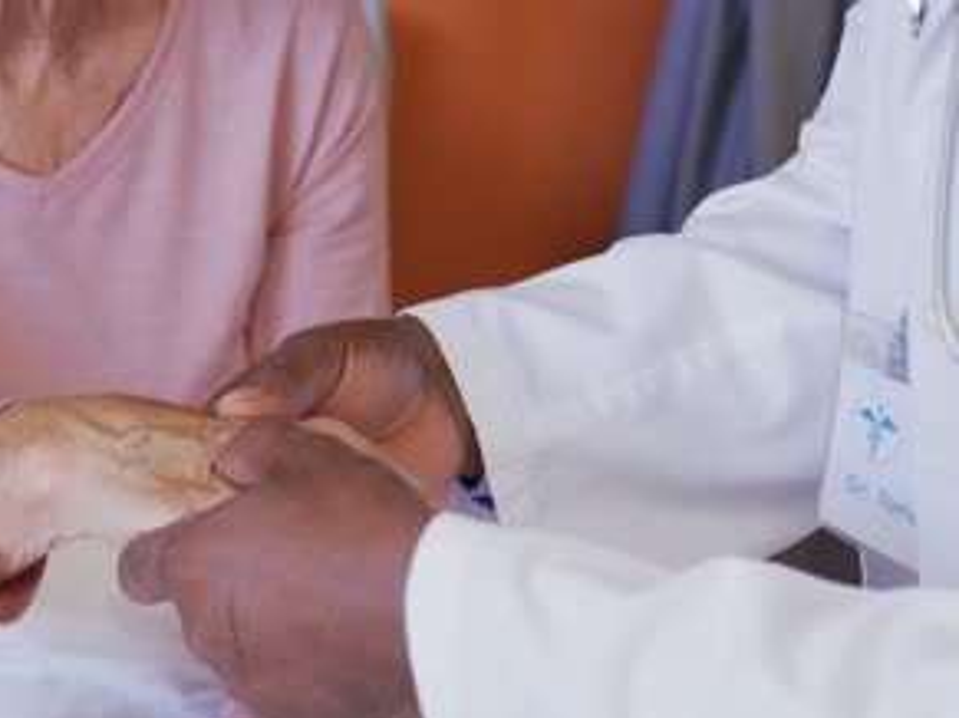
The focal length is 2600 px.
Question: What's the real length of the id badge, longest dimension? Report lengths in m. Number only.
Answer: 0.095

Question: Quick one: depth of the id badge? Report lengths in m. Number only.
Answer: 1.024

